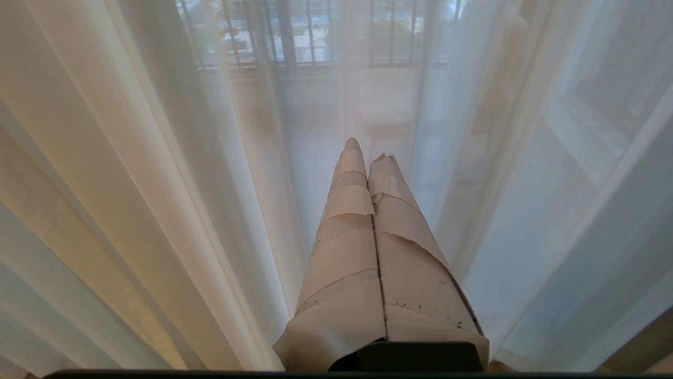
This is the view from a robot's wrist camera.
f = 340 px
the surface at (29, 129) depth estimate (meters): 0.45
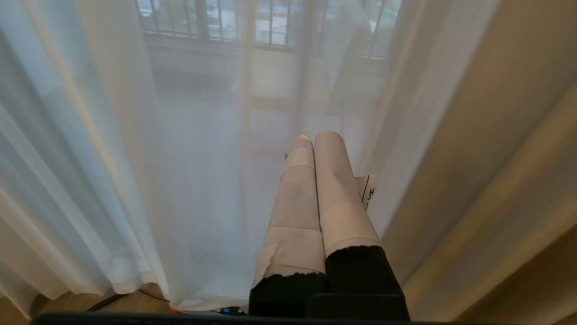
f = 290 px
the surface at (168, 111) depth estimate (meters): 0.58
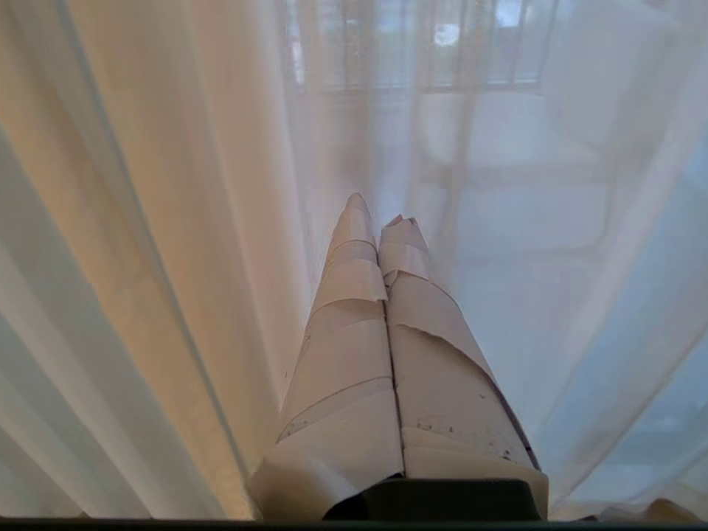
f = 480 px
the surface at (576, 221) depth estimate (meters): 0.64
